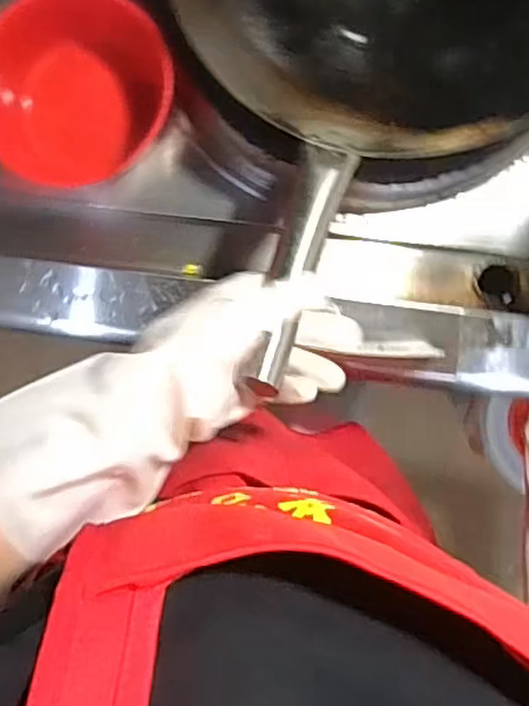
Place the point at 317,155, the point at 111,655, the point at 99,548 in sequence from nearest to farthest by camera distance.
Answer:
the point at 111,655 < the point at 99,548 < the point at 317,155

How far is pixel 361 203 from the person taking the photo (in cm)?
63.9

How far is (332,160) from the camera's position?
518mm

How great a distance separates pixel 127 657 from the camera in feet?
0.696

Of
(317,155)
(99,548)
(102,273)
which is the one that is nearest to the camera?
(99,548)

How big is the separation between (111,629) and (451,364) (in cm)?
49.5

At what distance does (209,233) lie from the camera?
683mm

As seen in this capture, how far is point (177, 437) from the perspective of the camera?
1.363ft

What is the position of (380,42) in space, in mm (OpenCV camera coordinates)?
(112, -297, 613)

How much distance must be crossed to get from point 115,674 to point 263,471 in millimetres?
288

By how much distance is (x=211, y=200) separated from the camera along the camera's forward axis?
26.27 inches

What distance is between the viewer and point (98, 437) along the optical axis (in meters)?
0.394

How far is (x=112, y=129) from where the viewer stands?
64.8 centimetres

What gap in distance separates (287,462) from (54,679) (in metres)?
0.322

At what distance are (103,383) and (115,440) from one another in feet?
0.111

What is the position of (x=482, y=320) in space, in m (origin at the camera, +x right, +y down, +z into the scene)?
(0.201, -0.035, 0.659)

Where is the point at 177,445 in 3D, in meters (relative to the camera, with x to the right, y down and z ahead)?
(-0.055, 0.055, 0.418)

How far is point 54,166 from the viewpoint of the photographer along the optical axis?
646 mm

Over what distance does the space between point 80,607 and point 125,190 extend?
1.717ft

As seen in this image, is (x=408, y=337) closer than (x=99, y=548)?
No

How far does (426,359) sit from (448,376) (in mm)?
27

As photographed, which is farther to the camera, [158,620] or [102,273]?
[102,273]
